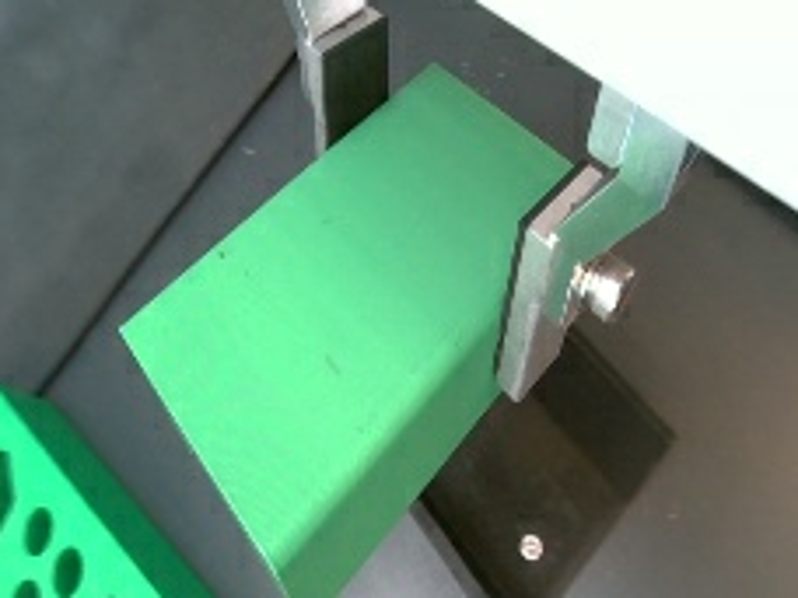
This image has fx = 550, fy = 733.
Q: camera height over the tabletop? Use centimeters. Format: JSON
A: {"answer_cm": 31.0}
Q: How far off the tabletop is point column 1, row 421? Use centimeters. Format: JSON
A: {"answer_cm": 5.0}
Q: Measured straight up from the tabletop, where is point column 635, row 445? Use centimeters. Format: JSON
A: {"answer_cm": 2.0}
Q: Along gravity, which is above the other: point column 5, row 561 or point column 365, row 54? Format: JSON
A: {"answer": "point column 365, row 54"}
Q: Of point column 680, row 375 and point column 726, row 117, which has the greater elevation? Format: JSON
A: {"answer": "point column 726, row 117"}
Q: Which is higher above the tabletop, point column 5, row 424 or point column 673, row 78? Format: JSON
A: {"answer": "point column 673, row 78"}
